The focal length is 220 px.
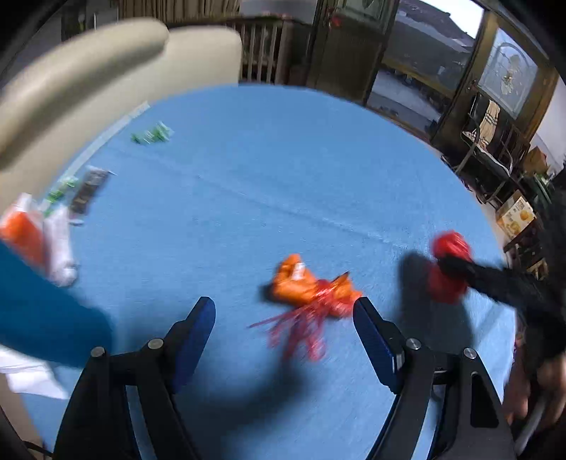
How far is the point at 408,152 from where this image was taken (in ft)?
1.24

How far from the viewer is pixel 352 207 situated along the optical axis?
255mm

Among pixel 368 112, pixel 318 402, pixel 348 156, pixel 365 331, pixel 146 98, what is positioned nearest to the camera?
pixel 365 331

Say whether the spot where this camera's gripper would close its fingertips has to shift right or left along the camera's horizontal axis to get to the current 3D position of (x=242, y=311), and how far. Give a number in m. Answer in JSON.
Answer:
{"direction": "left", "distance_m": 0.033}

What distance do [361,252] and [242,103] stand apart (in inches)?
15.31

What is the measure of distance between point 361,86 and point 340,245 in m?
2.29

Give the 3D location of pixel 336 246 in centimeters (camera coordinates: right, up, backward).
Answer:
(5.6, -0.4, -22.1)

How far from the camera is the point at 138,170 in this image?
24.8cm

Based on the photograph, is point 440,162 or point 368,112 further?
point 368,112

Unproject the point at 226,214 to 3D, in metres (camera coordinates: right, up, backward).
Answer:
(-0.059, 0.030, -0.225)

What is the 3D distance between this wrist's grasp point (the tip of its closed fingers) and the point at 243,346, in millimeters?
63

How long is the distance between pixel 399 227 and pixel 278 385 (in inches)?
8.97

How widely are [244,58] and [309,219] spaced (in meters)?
2.04

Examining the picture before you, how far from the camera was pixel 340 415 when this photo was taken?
132 millimetres

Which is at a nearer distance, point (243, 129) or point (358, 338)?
point (358, 338)

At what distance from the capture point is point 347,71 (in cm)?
144.6

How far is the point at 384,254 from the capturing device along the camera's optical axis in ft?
0.73

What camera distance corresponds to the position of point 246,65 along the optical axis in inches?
57.75

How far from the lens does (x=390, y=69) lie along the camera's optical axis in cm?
164.4

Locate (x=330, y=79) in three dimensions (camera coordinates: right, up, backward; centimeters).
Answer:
(41.7, 140.2, -145.8)

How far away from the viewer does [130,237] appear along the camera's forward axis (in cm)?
19.3

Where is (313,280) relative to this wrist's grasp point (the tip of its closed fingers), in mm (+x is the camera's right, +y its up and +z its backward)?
(27, 3, -50)

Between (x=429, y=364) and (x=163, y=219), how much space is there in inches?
9.77

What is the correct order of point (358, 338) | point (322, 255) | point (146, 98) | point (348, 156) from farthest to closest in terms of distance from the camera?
point (146, 98) > point (348, 156) > point (322, 255) > point (358, 338)

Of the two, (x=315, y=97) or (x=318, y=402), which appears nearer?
(x=318, y=402)

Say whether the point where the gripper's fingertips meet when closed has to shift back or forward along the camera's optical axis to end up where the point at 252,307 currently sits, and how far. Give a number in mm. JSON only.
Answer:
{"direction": "forward", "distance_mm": 46}

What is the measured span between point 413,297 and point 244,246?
186 millimetres
